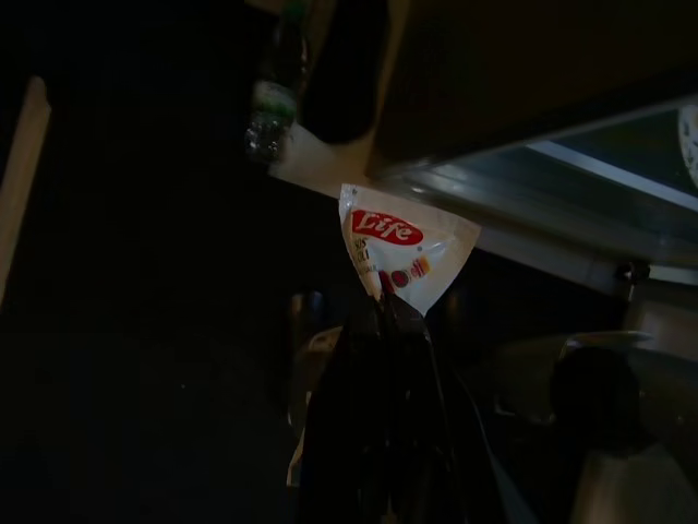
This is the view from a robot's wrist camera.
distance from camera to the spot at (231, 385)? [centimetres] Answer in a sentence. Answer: The estimated depth of the spot at (231, 385) from the camera is 57.7 cm.
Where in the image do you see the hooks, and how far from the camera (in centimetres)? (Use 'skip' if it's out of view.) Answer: skip
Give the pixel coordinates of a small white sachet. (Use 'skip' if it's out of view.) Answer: (404, 246)
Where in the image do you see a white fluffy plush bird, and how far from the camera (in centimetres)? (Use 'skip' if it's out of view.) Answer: skip
